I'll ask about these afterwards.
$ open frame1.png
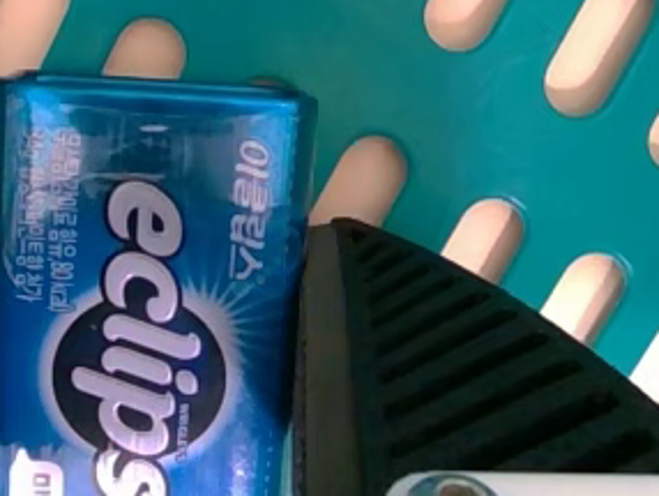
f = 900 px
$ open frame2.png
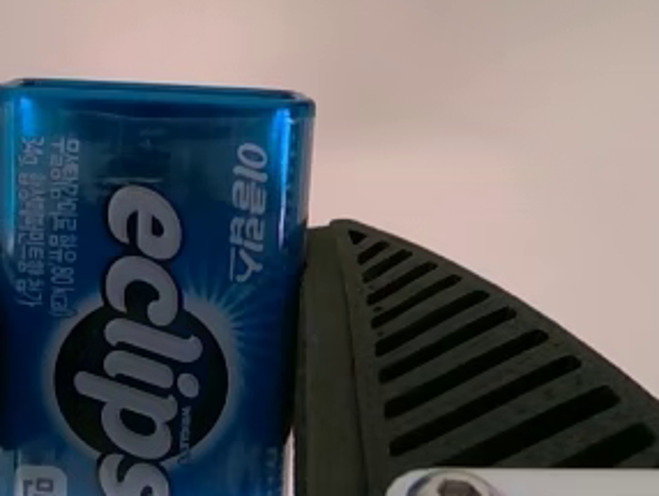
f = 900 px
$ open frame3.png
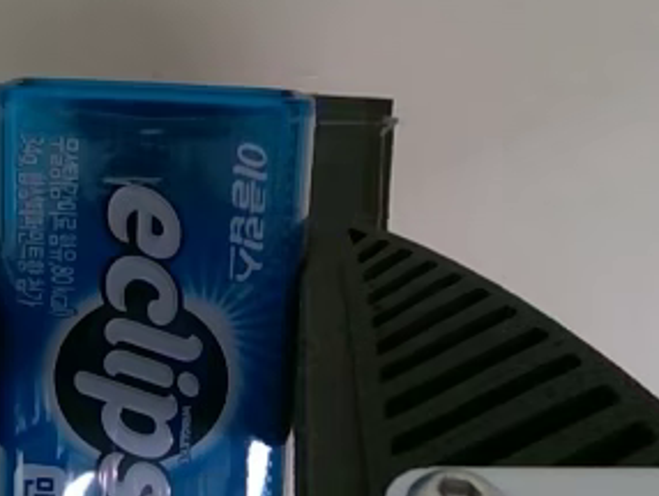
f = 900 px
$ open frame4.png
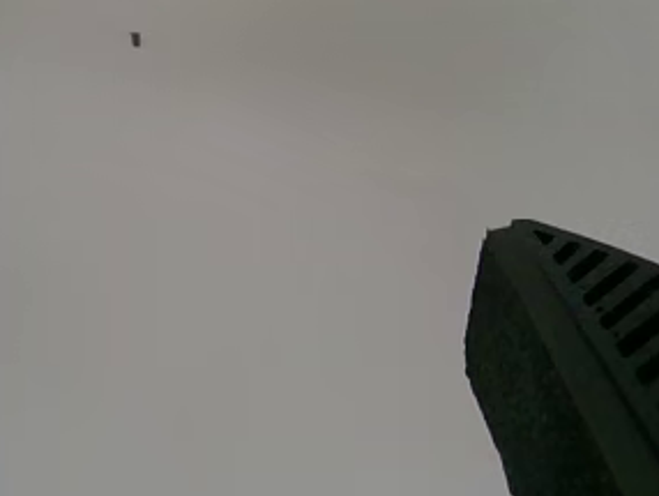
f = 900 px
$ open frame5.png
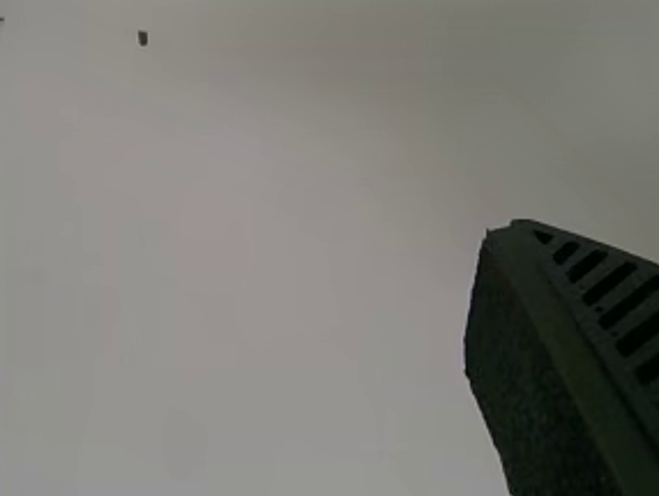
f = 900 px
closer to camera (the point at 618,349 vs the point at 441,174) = point at 618,349
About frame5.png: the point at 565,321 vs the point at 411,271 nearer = point at 565,321
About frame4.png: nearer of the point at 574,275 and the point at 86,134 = point at 574,275
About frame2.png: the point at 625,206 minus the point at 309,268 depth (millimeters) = 162
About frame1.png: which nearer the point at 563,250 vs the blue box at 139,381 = blue box at 139,381
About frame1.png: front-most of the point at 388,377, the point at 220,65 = point at 388,377
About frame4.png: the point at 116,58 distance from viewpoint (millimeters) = 352
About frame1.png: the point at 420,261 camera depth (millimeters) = 117
